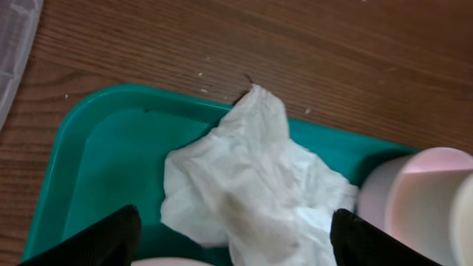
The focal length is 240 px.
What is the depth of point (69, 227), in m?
0.169
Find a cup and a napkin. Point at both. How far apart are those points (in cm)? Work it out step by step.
Cup: at (421, 199), depth ≈ 16.0 cm
Napkin: at (251, 184), depth ≈ 17.5 cm
Gap in the image plane ≈ 11.4 cm
Depth gap = 17.5 - 16.0 = 1.5 cm
Straight-line distance = √(gap in the image plane² + depth gap²) = √(11.4² + 1.5²) = 11.5 cm
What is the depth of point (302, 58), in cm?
22.6
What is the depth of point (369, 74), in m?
0.242
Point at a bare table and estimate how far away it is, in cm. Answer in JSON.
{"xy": [333, 51], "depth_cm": 23.4}
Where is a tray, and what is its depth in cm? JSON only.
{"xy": [111, 162], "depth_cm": 17.8}
